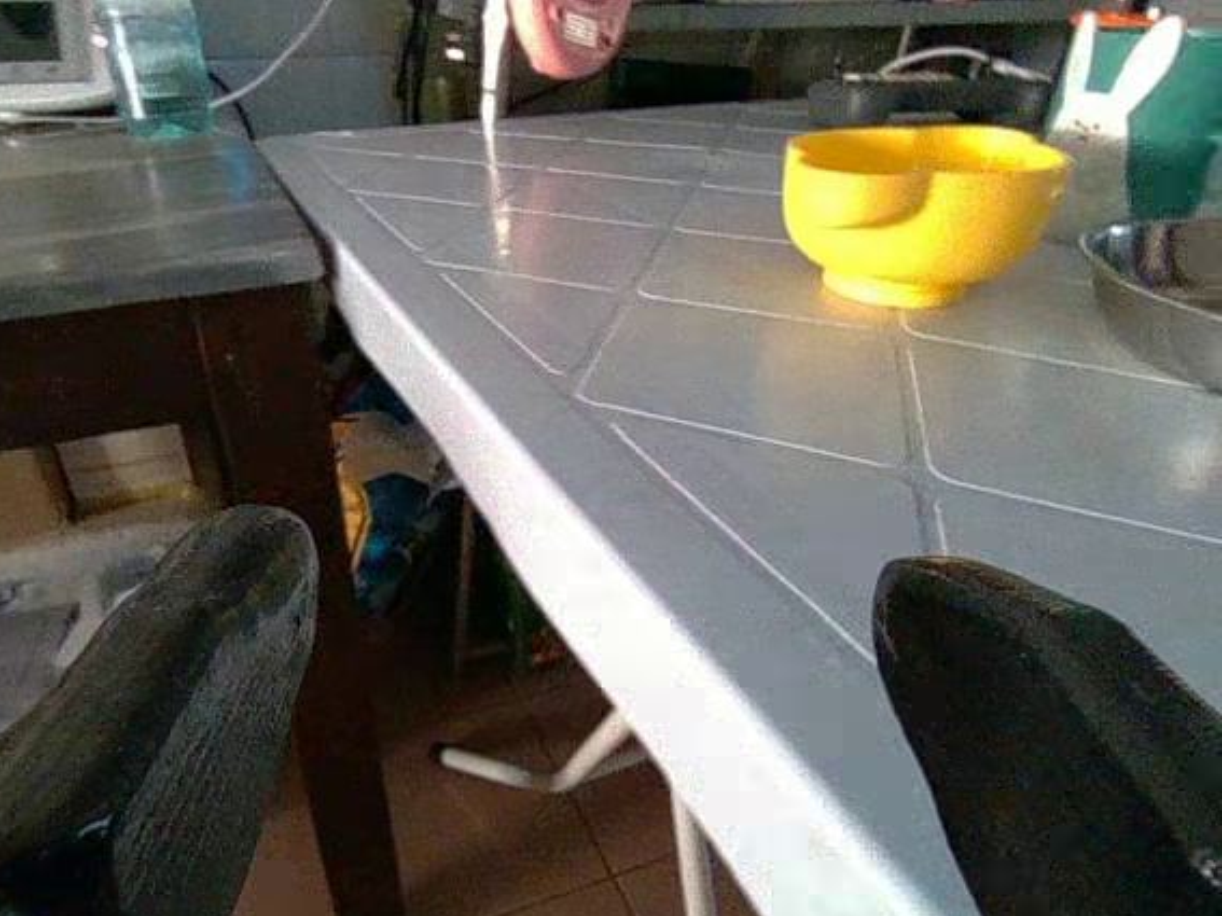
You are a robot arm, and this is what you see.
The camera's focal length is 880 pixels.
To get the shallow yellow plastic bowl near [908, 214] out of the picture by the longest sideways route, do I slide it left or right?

left

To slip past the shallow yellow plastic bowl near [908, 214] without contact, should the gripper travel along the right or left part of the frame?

left

